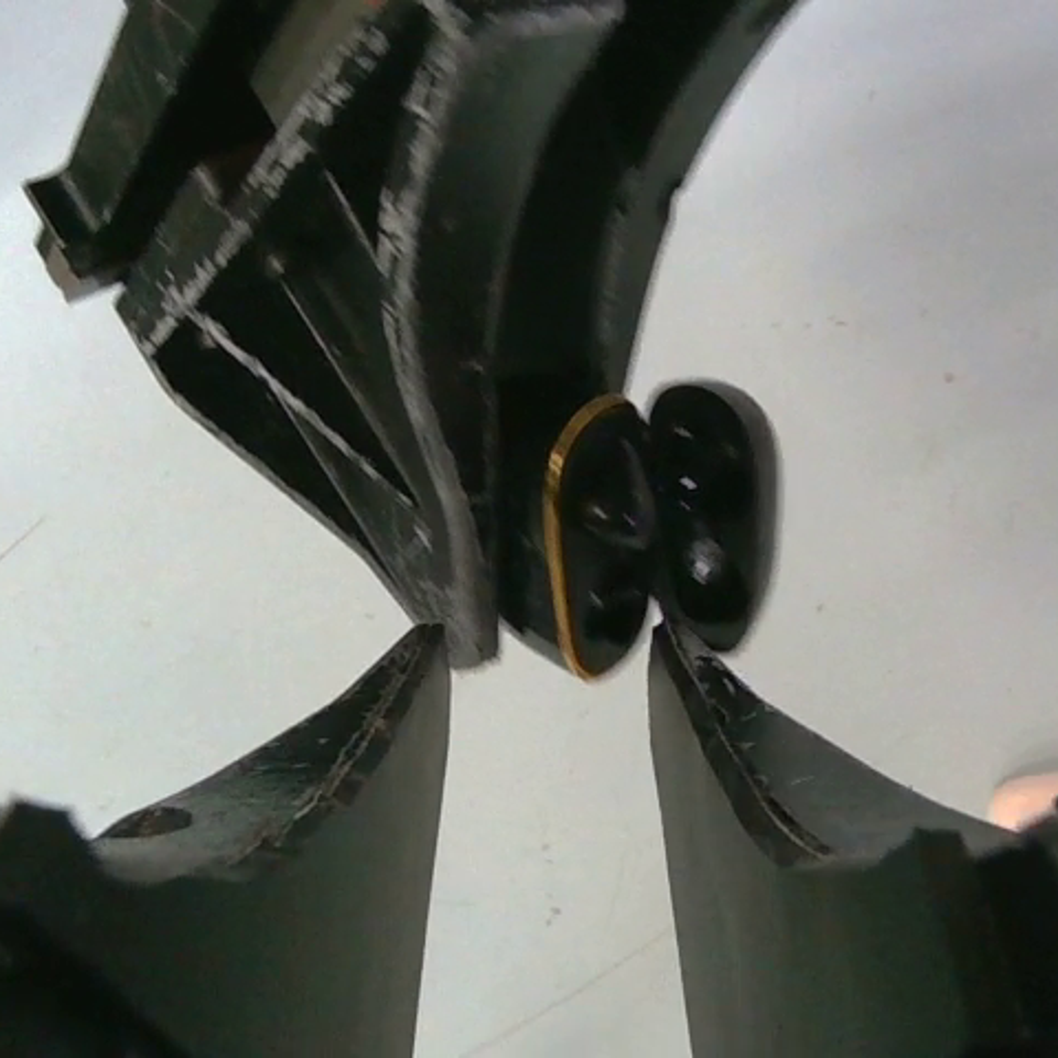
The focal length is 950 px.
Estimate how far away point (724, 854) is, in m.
0.083
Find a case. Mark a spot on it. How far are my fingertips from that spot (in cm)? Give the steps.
Where the fingertips would meet: at (549, 642), depth ~ 14.9 cm
Case: at (602, 530), depth ~ 14.7 cm
Ahead = object depth - fingertip depth = 14.7 - 14.9 = -0.2 cm
Right of the fingertips ~ 0.8 cm
Down from the fingertips ~ -1.8 cm
Distance = sqrt(ahead**2 + right**2 + down**2) = sqrt((-0.2)**2 + 0.8**2 + (-1.8)**2) = 2.0 cm
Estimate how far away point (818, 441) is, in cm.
42.3
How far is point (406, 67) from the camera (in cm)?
9.4
